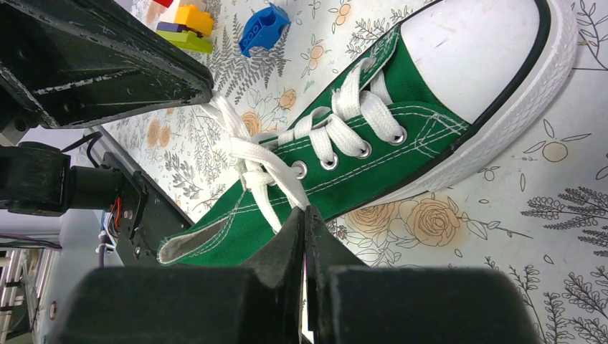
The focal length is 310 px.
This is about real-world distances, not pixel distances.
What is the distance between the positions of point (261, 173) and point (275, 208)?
0.021 meters

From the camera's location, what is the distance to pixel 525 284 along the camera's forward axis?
0.142 metres

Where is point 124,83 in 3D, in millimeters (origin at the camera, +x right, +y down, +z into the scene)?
(-94, -48, 159)

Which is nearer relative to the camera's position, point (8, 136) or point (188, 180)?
point (8, 136)

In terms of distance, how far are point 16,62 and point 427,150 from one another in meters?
0.189

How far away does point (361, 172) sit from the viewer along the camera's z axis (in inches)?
6.14

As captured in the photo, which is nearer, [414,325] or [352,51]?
[414,325]

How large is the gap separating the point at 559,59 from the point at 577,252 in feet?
0.267

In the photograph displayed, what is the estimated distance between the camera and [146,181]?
43.6 cm

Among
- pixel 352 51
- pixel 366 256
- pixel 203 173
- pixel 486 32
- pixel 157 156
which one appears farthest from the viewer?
pixel 157 156

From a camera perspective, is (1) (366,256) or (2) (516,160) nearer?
(2) (516,160)

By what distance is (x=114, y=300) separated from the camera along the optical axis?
3.2 cm

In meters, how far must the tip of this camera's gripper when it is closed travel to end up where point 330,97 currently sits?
0.069

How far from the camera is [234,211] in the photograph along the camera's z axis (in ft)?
0.619

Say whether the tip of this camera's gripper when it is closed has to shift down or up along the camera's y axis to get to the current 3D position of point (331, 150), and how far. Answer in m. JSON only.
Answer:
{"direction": "up", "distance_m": 0.031}

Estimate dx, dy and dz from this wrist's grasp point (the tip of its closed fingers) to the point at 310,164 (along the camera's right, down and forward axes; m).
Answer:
(0.003, -0.024, 0.012)

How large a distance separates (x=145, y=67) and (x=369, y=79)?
0.112 meters

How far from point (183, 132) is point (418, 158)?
313 mm

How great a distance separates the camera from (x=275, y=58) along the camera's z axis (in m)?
0.280

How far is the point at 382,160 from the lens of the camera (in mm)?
151

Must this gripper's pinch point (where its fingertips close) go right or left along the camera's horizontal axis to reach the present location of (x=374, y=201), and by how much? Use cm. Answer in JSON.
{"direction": "right", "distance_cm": 3.9}

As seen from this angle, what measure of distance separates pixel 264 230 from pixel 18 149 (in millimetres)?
379

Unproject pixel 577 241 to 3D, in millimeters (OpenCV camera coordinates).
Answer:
(117, 28, 132)

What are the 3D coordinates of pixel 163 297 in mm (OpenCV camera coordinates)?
(-15, 13, 32)

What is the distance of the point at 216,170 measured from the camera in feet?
1.055

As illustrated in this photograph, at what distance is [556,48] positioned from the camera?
117 millimetres

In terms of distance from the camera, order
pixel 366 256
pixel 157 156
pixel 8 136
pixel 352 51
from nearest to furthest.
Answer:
pixel 8 136 → pixel 366 256 → pixel 352 51 → pixel 157 156
